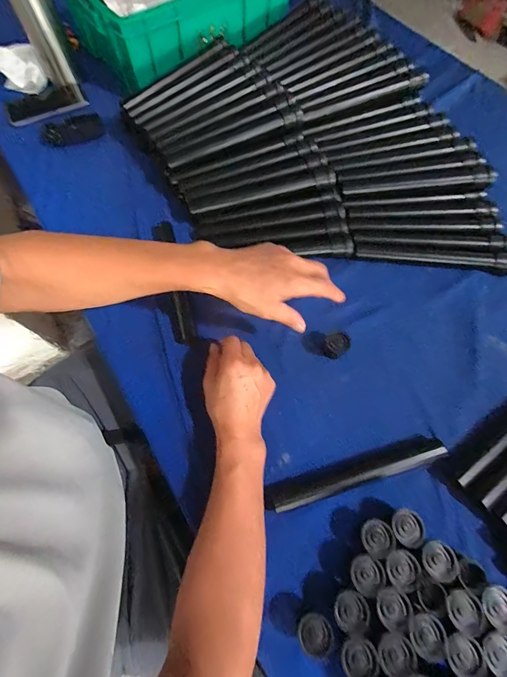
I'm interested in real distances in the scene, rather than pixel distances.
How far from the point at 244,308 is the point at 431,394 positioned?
0.291m

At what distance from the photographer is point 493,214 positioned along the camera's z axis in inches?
20.55

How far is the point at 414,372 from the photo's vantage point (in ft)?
1.483

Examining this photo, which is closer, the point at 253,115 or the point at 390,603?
the point at 390,603

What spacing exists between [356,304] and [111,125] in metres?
0.578

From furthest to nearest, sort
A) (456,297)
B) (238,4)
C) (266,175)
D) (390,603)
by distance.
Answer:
1. (238,4)
2. (266,175)
3. (456,297)
4. (390,603)

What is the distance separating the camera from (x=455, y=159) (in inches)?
21.22

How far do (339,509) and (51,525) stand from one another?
307 mm

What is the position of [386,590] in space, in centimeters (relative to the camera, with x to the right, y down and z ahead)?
(13.7, 25.8, 32.6)

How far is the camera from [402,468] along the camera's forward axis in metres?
0.381

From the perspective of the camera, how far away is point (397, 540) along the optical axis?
0.341 meters

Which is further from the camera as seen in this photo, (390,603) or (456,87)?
(456,87)

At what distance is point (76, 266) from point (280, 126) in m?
0.430

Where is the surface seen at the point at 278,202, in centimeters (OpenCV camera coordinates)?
(4.2, -22.7, 53.4)

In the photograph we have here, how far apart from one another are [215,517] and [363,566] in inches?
6.52

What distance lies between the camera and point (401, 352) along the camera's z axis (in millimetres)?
462

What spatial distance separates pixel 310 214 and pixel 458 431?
1.275 feet

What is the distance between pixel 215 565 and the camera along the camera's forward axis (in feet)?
1.039

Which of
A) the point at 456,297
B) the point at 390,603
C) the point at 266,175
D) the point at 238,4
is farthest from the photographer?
the point at 238,4

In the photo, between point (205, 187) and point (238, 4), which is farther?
point (238, 4)

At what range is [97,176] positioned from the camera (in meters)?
0.634

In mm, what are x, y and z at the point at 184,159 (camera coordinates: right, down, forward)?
(-116, -304, 539)

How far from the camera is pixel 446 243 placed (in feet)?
1.671
